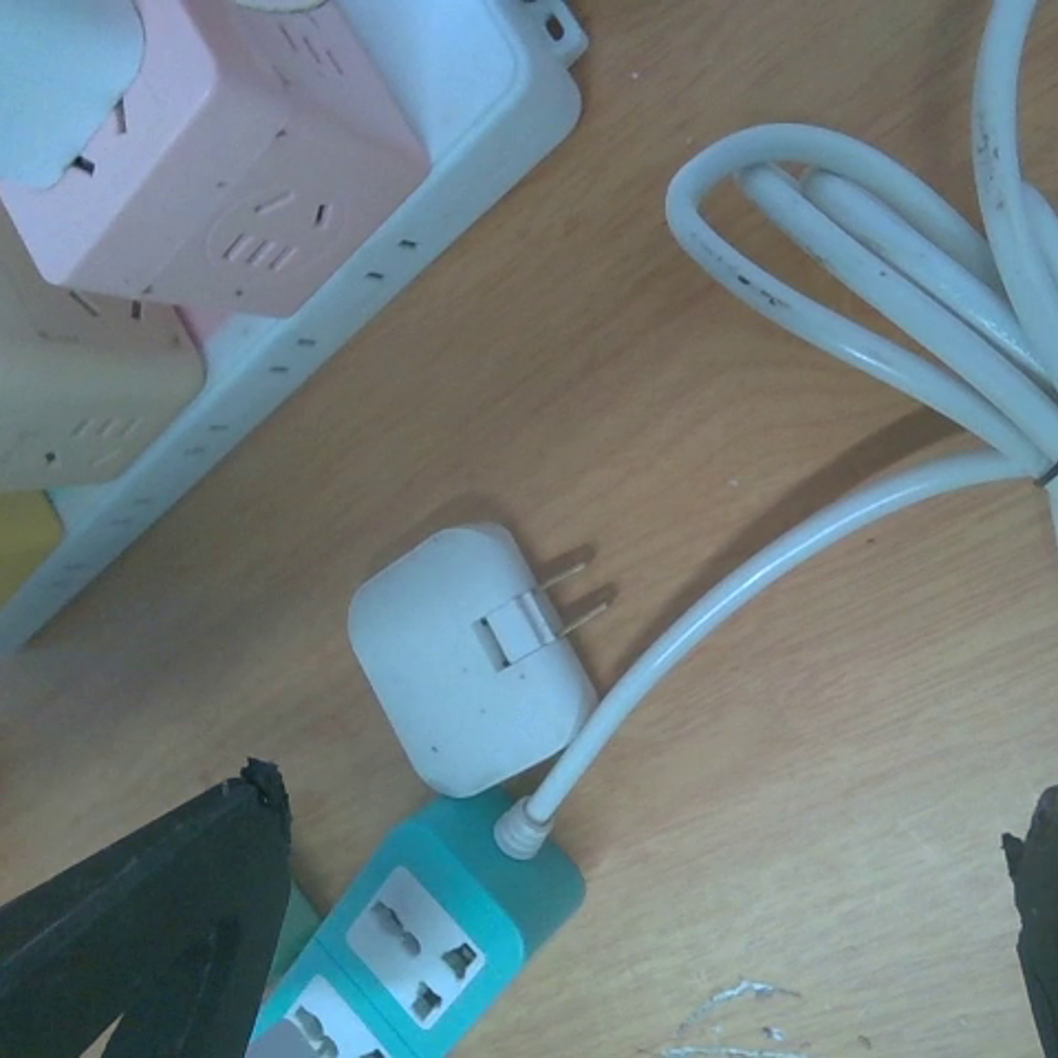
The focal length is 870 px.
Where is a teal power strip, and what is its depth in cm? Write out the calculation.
Pixel: (444, 915)
Endpoints: (350, 887), (488, 1007)
Span in pixels = √((488 - 350)² + (1007 - 887)²) = 183 px
True span ≈ 4.9 cm
Depth = focal length × true span / span in pixels = 870 × 4.9 / 183 = 23.3 cm
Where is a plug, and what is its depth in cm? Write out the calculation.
Pixel: (483, 688)
Endpoints: (432, 538), (547, 757)
Span in pixels = √((547 - 432)² + (757 - 538)²) = 247 px
True span ≈ 6.4 cm
Depth = focal length × true span / span in pixels = 870 × 6.4 / 247 = 22.5 cm
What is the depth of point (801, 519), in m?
0.206
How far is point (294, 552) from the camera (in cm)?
27.1
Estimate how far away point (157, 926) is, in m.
0.071
